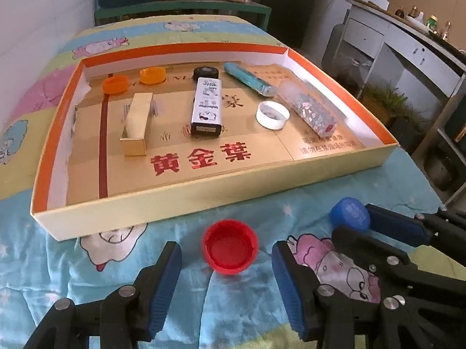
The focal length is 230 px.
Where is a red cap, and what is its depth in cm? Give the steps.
Pixel: (229, 244)
Edge pixels: (202, 247), (258, 247)
Size in the image = 258 − 202 = 56 px
True size ≈ 3.0 cm
Distance from the camera = focal length × true size ÷ size in the image = 230 × 3.0 ÷ 56 = 12.3 cm
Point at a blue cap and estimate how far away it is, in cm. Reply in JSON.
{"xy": [349, 212], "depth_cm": 13.7}
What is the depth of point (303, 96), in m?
0.217
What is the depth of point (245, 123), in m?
0.201
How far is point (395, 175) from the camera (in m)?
0.200
